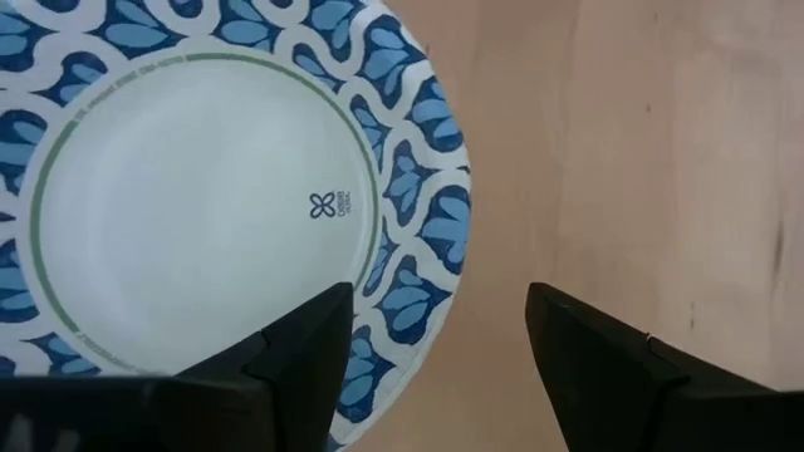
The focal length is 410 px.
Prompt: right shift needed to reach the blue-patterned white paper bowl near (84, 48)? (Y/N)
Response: N.

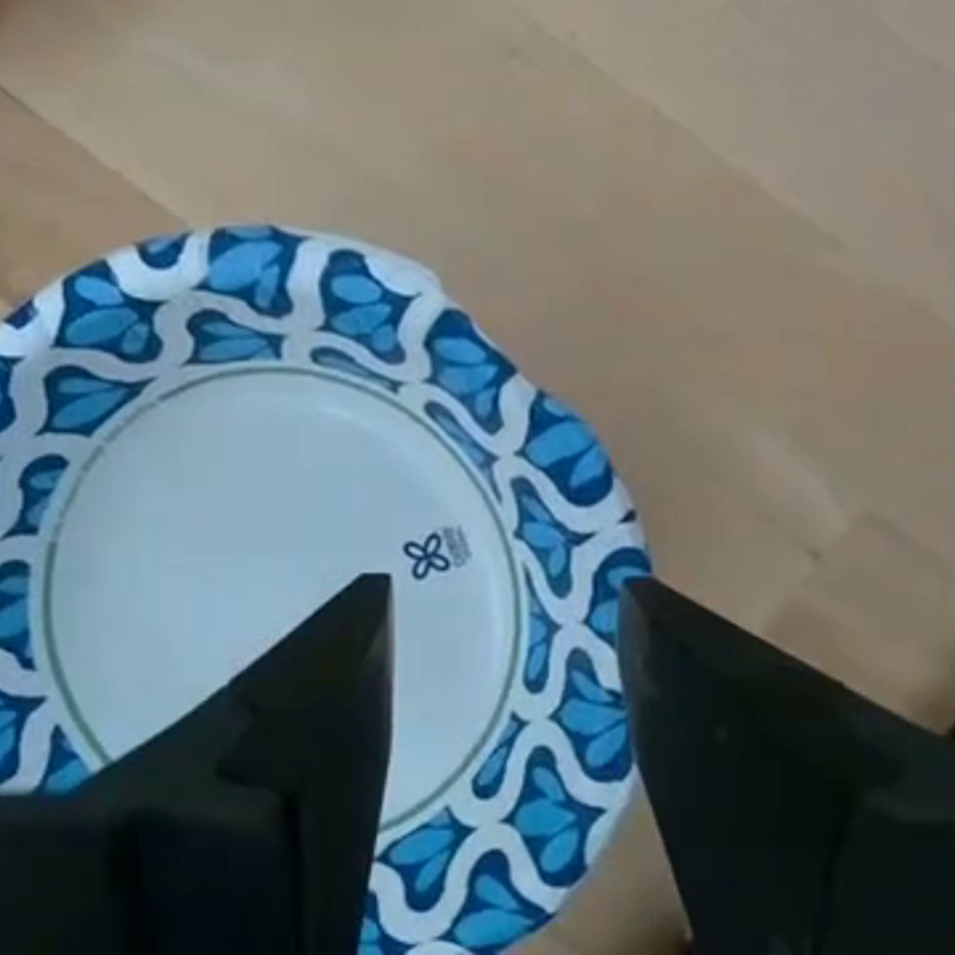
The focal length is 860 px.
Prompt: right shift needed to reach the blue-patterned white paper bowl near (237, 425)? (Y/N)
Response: N.

